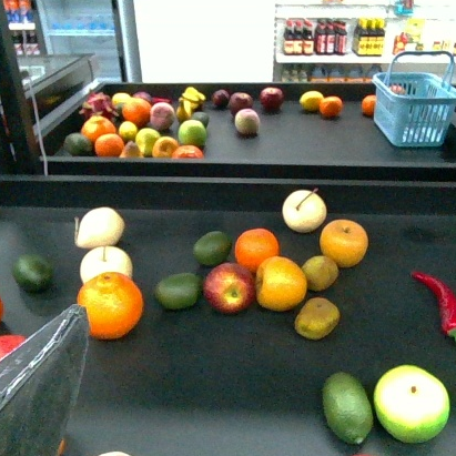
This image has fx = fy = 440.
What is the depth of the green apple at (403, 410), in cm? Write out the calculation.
True size ≈ 8.6 cm
Edges: (386, 428), (437, 378)
Apparent size = √((437 − 386)² + (428 − 378)²) = 71 px
Depth = focal length × true size ÷ apparent size = 440 × 8.6 ÷ 71 = 53.3 cm
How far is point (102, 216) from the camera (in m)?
0.839
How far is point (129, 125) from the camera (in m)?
1.371
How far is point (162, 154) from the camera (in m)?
1.222
